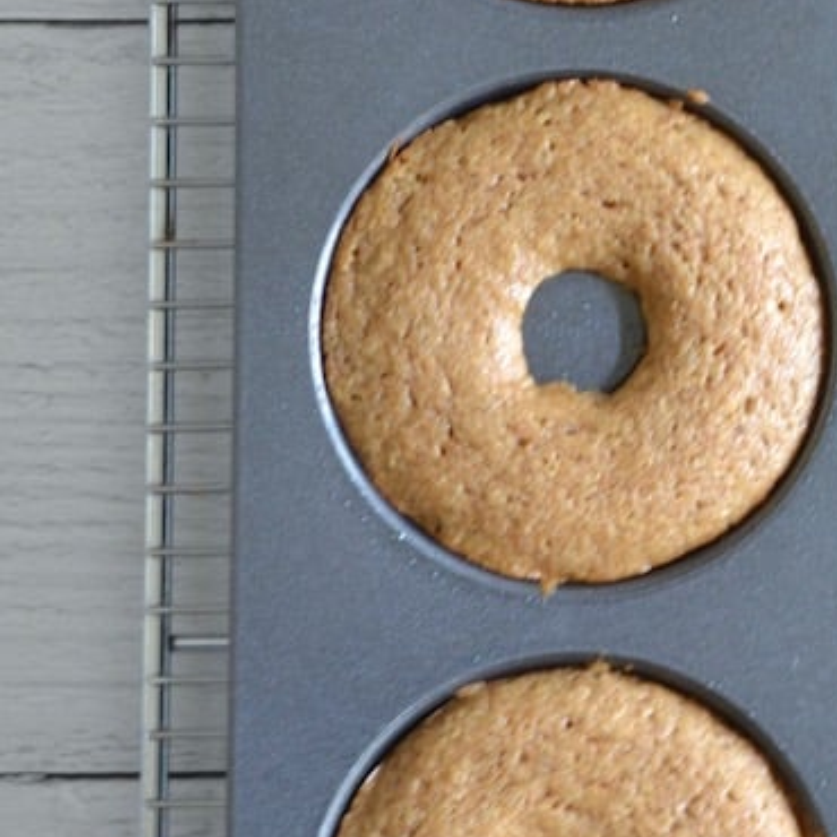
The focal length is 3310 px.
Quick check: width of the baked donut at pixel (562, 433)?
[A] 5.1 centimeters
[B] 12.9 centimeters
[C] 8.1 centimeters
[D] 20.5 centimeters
[C]
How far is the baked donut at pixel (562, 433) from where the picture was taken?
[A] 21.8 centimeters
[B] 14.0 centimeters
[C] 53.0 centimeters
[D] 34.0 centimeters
[C]
